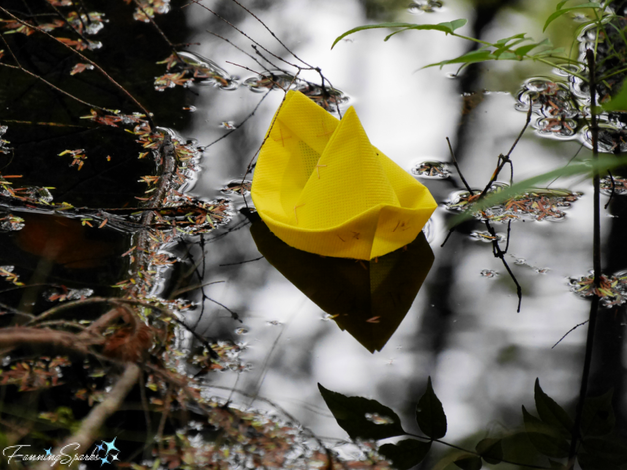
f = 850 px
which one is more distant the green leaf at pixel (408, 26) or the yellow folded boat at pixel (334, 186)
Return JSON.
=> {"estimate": "yellow folded boat"}
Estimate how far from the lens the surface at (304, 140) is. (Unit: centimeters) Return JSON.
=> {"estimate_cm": 92.8}
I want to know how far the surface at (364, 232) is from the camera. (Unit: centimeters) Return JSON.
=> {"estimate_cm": 84.7}
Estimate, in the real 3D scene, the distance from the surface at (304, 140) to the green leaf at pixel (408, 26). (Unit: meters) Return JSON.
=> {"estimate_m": 0.285}
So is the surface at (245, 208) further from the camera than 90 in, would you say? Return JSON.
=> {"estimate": false}
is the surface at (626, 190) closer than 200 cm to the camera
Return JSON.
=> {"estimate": true}
